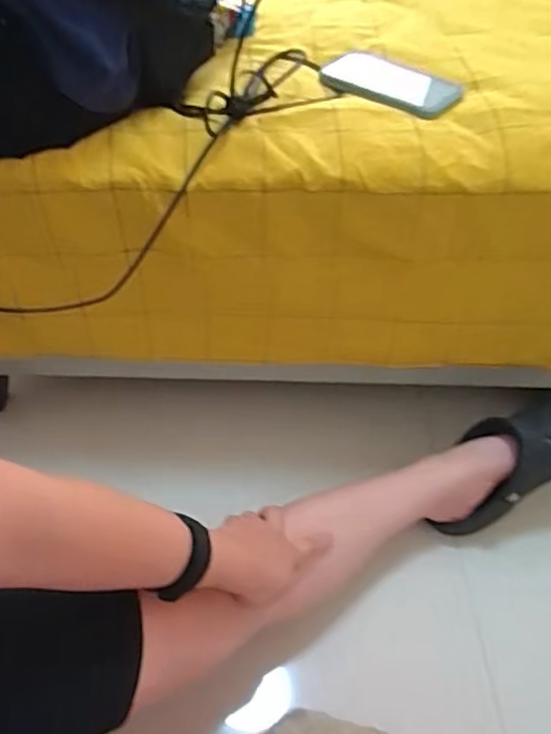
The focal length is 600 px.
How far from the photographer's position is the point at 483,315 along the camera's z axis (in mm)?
808

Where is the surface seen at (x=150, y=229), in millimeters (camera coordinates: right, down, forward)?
(-148, -149, 698)

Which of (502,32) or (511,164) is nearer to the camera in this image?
(511,164)

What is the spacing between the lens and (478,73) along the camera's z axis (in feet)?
2.65

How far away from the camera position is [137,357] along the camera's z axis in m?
0.82

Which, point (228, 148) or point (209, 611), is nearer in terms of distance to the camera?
point (209, 611)

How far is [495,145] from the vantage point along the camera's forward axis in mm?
713

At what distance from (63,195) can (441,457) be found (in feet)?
1.82

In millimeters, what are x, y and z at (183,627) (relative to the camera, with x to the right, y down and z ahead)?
(-82, 233, 500)

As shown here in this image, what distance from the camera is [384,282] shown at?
2.509ft

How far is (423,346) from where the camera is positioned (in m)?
0.84

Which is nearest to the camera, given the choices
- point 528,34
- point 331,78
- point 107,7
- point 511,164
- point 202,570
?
point 202,570

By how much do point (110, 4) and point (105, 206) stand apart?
17.9cm

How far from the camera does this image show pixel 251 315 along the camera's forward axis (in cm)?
79.1

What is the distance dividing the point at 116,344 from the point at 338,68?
1.371 ft

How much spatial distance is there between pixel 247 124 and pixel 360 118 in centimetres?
12.2

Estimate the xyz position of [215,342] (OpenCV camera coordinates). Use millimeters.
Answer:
(-88, -28, 818)

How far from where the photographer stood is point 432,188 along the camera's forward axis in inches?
27.49

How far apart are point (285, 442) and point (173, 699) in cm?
45.6

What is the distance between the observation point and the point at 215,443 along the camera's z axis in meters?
1.01

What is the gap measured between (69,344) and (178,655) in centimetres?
45.3

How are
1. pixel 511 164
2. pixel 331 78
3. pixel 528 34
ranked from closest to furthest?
1. pixel 511 164
2. pixel 331 78
3. pixel 528 34

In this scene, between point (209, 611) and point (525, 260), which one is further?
point (525, 260)
